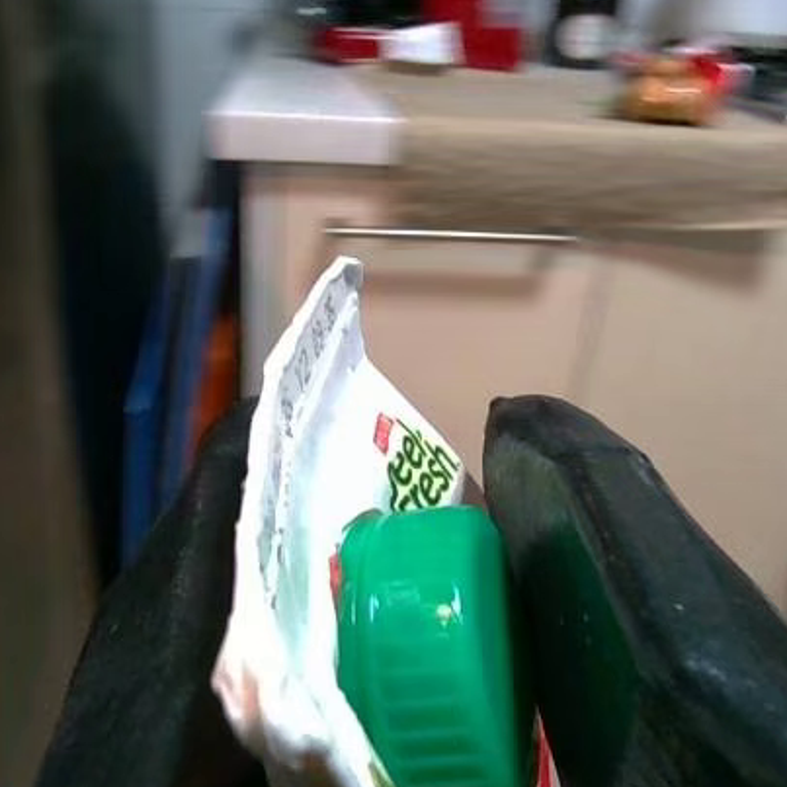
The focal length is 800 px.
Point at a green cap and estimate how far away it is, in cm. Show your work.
Position in the image: (366, 600)
Edges: (338, 659), (512, 659)
Apparent span = 512 − 338 = 174 px
Actual span ≈ 1.6 cm
Distance = focal length × actual span / apparent span = 800 × 1.6 / 174 = 7.4 cm
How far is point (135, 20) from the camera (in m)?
0.91
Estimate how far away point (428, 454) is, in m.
0.10
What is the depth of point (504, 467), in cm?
8.5
